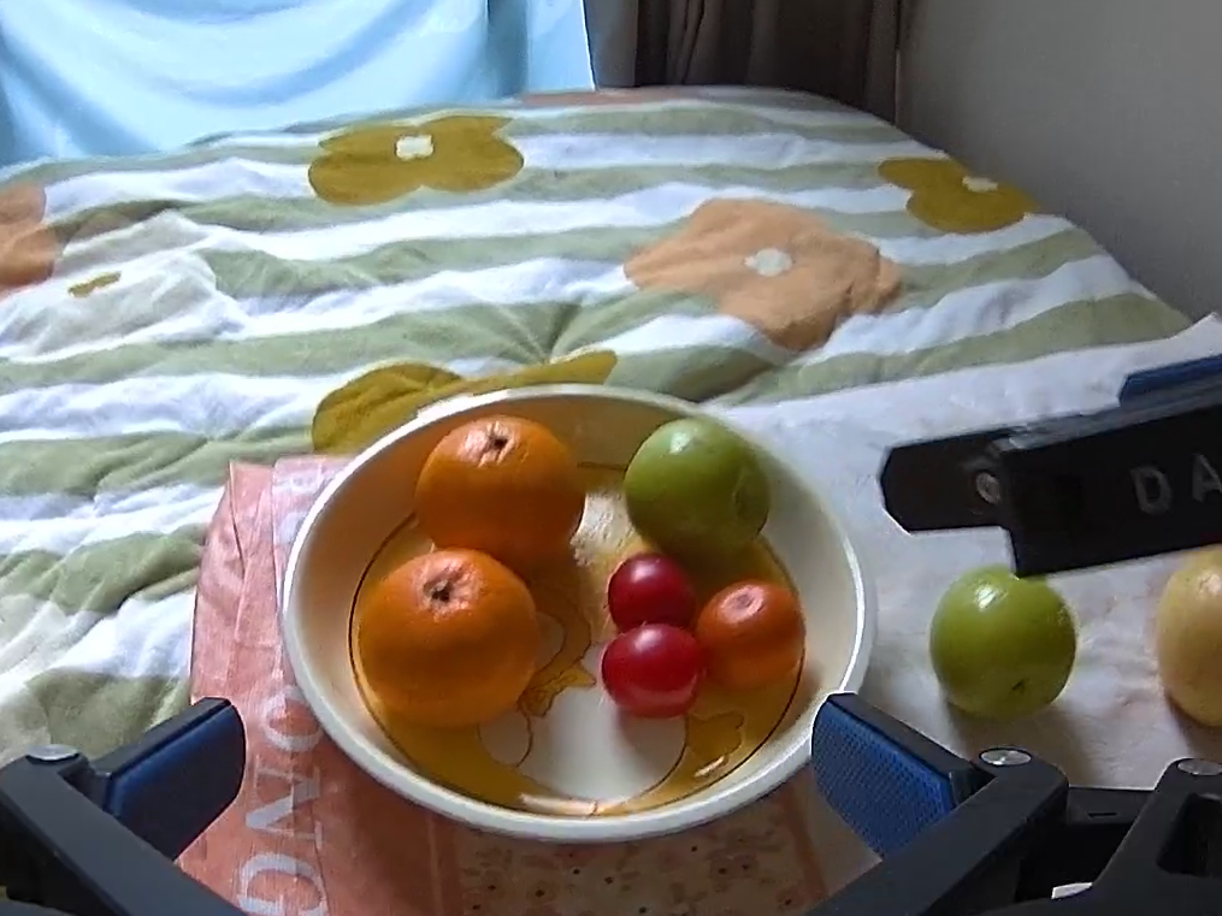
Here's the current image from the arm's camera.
Operator: If you nudge a selection box from the green apple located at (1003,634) to the tomato located at (649,667) on this image using arrow keys, do you press left or right?
A: right B: left
Robot: B: left
Operator: A tool is carried from the green apple straight over to the tomato located at (649,667). Does it head right or left in the picture?
A: right B: left
Robot: B: left
